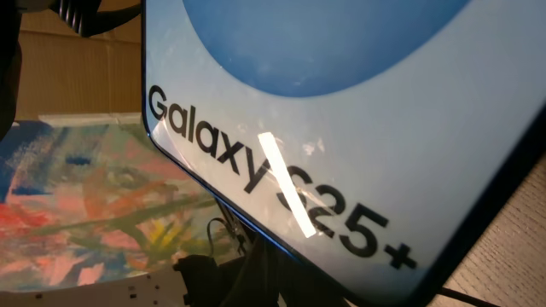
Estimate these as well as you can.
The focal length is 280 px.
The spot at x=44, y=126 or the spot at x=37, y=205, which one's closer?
The spot at x=44, y=126
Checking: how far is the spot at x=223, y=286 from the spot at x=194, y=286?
4.5 cm
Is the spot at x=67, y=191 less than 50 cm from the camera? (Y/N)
N
